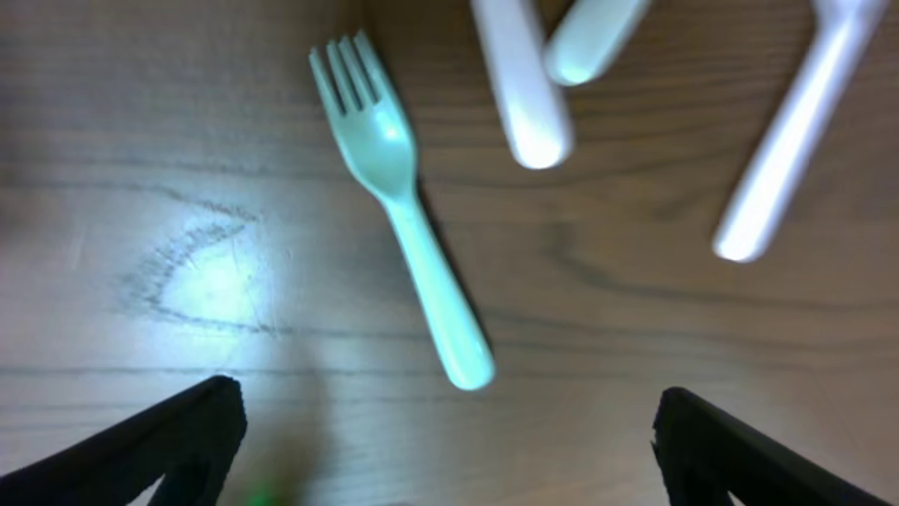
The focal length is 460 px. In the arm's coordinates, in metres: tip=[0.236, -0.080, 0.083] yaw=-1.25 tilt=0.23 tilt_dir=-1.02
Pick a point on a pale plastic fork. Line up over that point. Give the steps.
Pale plastic fork: at (367, 118)
Going straight down, the gripper lands at: (389, 245)
Gap right in the image ≈ -0.006 m
Gap up in the image ≈ 0.052 m
Image right, in the arm's axes = (cos(yaw), sin(yaw)) = (cos(-1.25), sin(-1.25)) = (0.315, -0.949)
Image up, in the arm's axes = (-sin(yaw), cos(yaw)) = (0.949, 0.315)
Move = gap right · image right + gap up · image up = -0.006 · (0.315, -0.949) + 0.052 · (0.949, 0.315) = (0.047, 0.022) m
Target = tip + move = (0.236, -0.080) + (0.047, 0.022) = (0.283, -0.058) m
Length of the move = √(0.047² + 0.022²) = 0.052 m
Lined up already (within 0.02 m)? 0.052 ≥ 0.02, so no
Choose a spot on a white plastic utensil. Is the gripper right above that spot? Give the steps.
White plastic utensil: at (535, 118)
Going straight down, the gripper lands at: (389, 245)
Gap right in the image ≈ 0.056 m
Gap up in the image ≈ 0.051 m
Image right, in the arm's axes = (cos(yaw), sin(yaw)) = (cos(-1.25), sin(-1.25)) = (0.315, -0.949)
Image up, in the arm's axes = (-sin(yaw), cos(yaw)) = (0.949, 0.315)
Move = gap right · image right + gap up · image up = 0.056 · (0.315, -0.949) + 0.051 · (0.949, 0.315) = (0.066, -0.037) m
Target = tip + move = (0.236, -0.080) + (0.066, -0.037) = (0.302, -0.117) m
Length of the move = √(0.066² + (-0.037)²) = 0.076 m
Lined up (within 0.02 m)? 0.076 ≥ 0.02, so no
